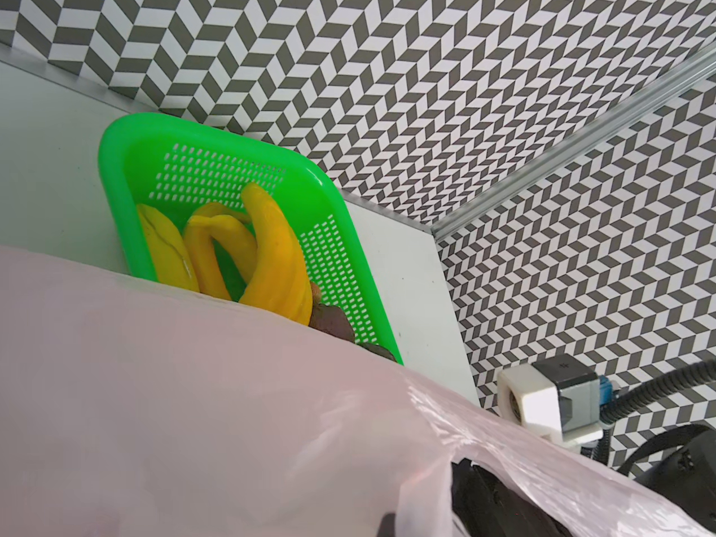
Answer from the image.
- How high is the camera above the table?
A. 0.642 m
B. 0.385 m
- B. 0.385 m
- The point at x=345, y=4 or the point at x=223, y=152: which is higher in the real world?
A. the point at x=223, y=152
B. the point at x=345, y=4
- B. the point at x=345, y=4
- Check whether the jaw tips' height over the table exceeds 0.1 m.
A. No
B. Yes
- B. Yes
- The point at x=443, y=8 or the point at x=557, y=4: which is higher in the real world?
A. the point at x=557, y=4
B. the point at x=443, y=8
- A. the point at x=557, y=4
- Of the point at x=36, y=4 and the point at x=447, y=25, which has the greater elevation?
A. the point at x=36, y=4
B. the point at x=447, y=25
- B. the point at x=447, y=25
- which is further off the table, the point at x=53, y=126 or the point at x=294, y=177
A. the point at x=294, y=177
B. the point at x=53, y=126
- A. the point at x=294, y=177
